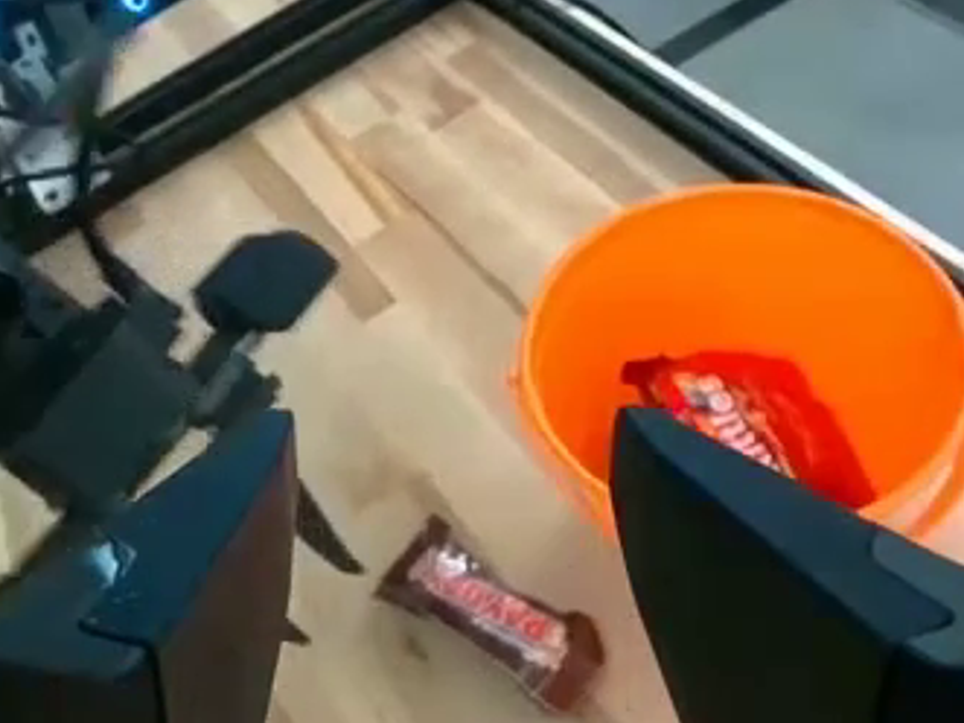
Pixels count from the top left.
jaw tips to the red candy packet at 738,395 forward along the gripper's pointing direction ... 250 millimeters
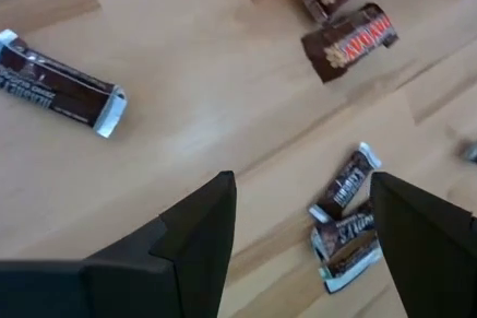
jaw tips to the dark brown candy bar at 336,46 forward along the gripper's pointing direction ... 180 millimeters
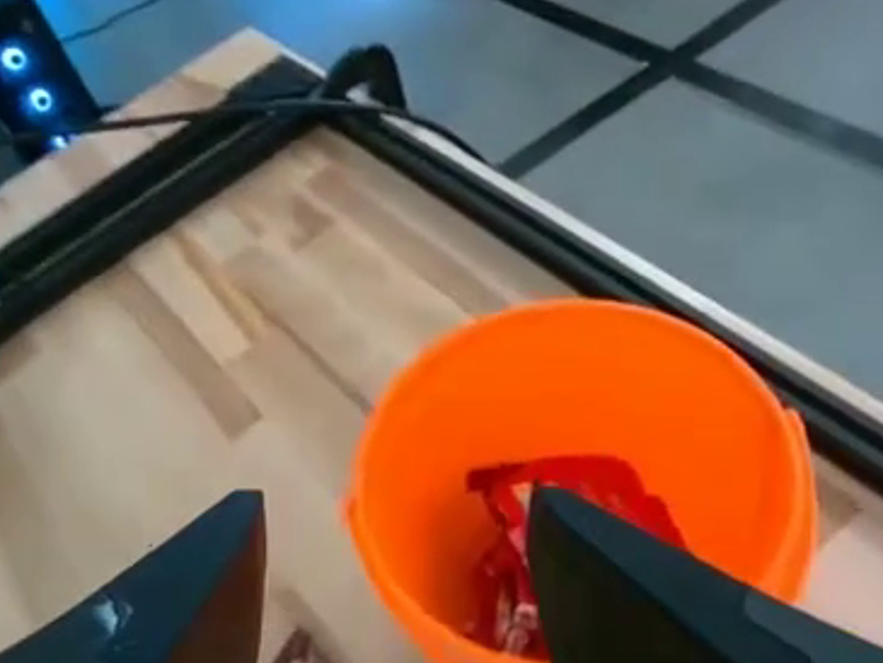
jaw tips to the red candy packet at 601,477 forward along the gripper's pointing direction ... 215 millimeters
